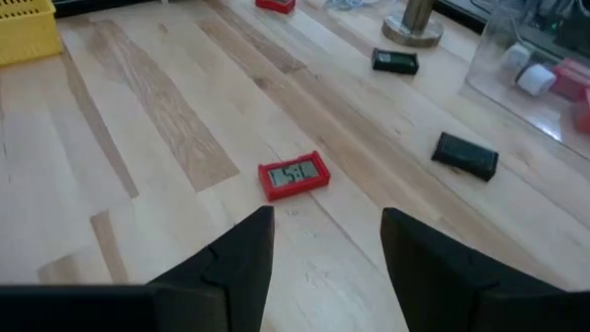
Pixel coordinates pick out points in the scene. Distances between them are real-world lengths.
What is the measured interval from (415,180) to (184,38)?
37.3cm

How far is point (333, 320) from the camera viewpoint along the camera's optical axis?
0.236 meters

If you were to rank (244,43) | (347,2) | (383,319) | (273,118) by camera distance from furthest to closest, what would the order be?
(347,2) > (244,43) > (273,118) > (383,319)

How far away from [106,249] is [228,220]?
97 millimetres

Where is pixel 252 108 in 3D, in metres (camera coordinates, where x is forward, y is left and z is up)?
(0.383, 0.050, 0.067)

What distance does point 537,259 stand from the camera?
279 mm

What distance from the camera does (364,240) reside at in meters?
0.279

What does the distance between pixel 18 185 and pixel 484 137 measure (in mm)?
479

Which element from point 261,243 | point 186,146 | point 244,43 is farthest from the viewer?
point 244,43

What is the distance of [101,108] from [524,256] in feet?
1.470

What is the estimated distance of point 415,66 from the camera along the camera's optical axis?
44.5cm

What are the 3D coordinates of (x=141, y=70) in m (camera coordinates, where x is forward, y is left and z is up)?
(0.416, 0.195, 0.121)

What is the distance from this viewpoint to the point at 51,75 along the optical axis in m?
0.398

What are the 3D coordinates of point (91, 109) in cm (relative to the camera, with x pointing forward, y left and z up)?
(36.4, 22.7, 6.3)

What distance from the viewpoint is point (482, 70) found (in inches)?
16.74

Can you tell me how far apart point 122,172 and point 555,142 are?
47.7 centimetres

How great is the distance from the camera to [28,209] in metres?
0.278

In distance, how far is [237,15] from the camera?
0.529m

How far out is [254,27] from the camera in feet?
1.670

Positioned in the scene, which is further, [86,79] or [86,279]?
[86,79]

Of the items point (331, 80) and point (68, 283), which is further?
point (331, 80)

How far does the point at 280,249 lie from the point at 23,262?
0.195 metres
